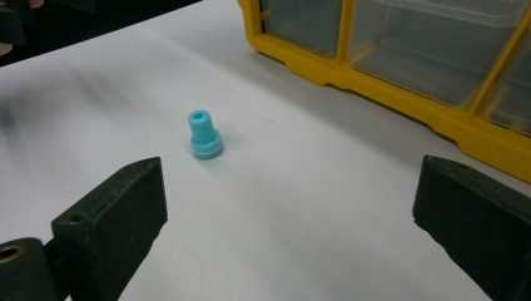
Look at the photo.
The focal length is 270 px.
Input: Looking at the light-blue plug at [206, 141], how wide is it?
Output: 22 mm.
